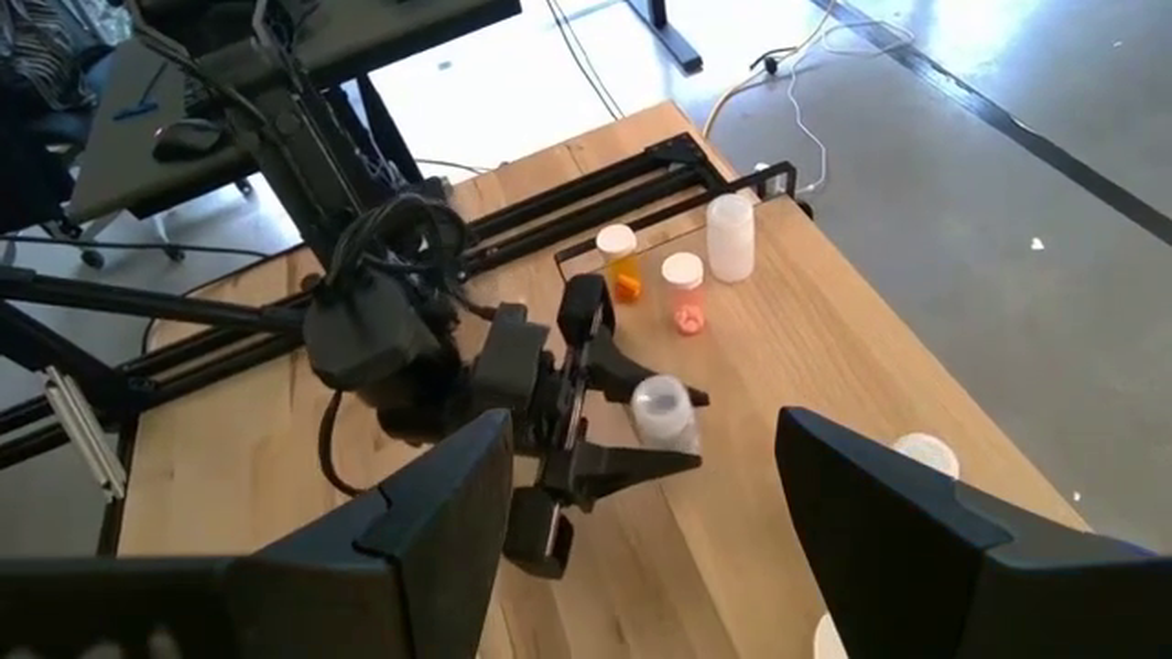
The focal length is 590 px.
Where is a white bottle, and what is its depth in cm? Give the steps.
Pixel: (729, 209)
Edges: (730, 194), (730, 282)
Size in the image = 282 − 194 = 88 px
Actual size ≈ 6.4 cm
Depth = focal length × actual size ÷ size in the image = 590 × 6.4 ÷ 88 = 42.9 cm
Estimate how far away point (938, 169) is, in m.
1.836
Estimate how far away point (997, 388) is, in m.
1.398
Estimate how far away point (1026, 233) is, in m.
1.638
